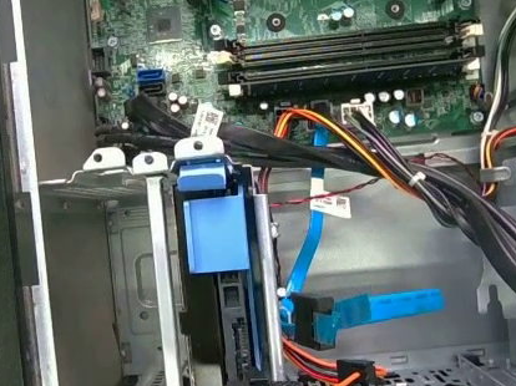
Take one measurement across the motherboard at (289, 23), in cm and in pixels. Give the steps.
True span ≈ 23.9 cm
Edge pixels: (89, 23), (476, 23)
Span in the image = 476 - 89 = 387 px
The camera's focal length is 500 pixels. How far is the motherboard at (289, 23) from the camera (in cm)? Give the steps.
Depth = focal length * true span / span in the image = 500 * 23.9 / 387 = 30.9 cm
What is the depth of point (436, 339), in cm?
32.6
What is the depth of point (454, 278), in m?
0.324
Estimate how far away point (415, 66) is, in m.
0.281
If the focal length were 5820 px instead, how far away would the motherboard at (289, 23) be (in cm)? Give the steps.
Depth = focal length * true span / span in the image = 5820 * 23.9 / 387 = 359.4 cm
